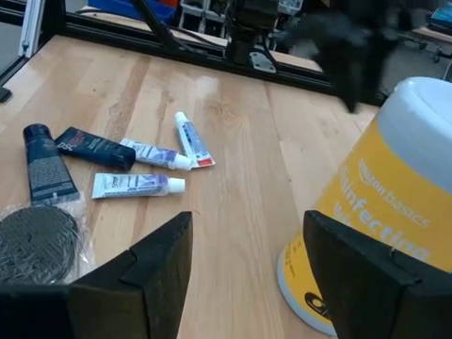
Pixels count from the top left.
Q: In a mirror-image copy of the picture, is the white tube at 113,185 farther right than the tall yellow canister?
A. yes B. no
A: A. yes
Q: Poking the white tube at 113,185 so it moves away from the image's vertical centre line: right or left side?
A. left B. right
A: B. right
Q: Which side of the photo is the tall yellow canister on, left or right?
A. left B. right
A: B. right
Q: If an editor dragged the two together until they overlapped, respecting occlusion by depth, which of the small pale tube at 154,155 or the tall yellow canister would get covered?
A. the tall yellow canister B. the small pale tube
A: B. the small pale tube
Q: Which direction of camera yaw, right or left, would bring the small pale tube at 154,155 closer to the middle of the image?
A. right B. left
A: B. left
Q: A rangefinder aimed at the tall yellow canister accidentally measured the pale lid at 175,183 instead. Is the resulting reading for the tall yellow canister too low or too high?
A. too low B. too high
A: B. too high
